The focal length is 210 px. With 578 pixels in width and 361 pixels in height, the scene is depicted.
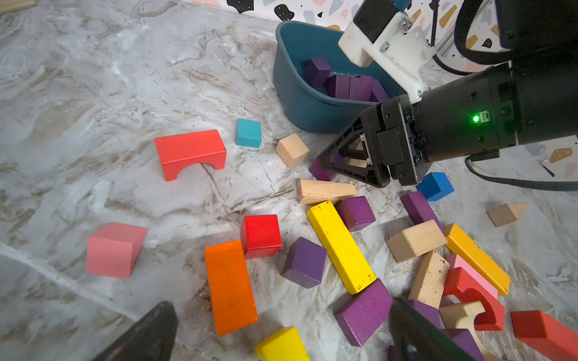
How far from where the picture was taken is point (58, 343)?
0.128 meters

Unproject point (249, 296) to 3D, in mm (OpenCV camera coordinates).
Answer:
(-29, 80, 154)

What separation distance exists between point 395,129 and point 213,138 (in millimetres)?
165

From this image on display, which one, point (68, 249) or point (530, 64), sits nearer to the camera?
point (530, 64)

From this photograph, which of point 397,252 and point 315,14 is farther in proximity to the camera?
point 315,14

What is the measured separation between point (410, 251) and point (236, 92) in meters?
0.282

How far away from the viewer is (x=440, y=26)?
0.633 m

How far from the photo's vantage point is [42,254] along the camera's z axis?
0.476ft

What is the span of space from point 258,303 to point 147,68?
286 mm

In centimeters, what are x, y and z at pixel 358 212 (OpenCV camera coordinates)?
(7.3, 3.2, 22.6)

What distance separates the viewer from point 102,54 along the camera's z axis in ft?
0.828

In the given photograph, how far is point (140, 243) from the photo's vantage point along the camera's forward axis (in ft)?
0.541

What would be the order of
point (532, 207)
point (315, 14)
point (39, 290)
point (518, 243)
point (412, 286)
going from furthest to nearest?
point (315, 14), point (532, 207), point (518, 243), point (412, 286), point (39, 290)

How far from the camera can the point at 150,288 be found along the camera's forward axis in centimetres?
15.6

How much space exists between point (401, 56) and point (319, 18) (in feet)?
1.450

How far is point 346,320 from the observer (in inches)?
7.26

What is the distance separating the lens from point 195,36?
0.327 meters

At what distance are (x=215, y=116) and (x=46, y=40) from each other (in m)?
0.197

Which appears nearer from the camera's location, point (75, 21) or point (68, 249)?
point (68, 249)

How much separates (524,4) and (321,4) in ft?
1.621

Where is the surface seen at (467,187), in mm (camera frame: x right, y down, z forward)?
(303, 11, 370)

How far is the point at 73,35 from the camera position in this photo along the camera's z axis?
0.823 ft

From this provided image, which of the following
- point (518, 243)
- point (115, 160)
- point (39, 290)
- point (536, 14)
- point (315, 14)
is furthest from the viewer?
point (315, 14)
